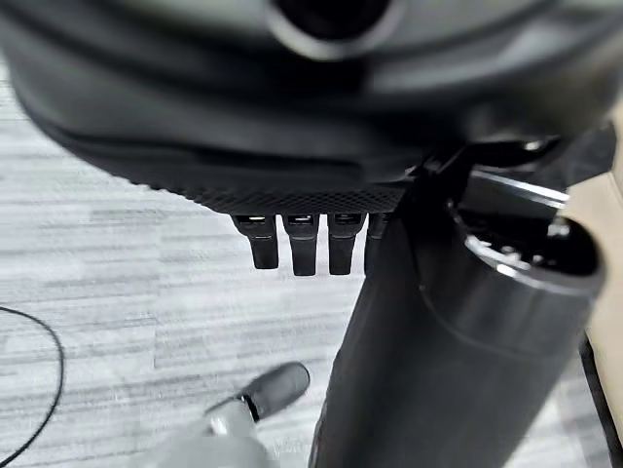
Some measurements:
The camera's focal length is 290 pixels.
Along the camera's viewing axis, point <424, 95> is 2 inches out.
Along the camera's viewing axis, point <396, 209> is 3 inches out.
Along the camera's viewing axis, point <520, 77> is 2 inches out.
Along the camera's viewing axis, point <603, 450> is 26 inches out.
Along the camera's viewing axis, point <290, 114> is 2 inches out.
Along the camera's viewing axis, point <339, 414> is 3 inches out.
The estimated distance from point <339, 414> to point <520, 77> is 3 inches.
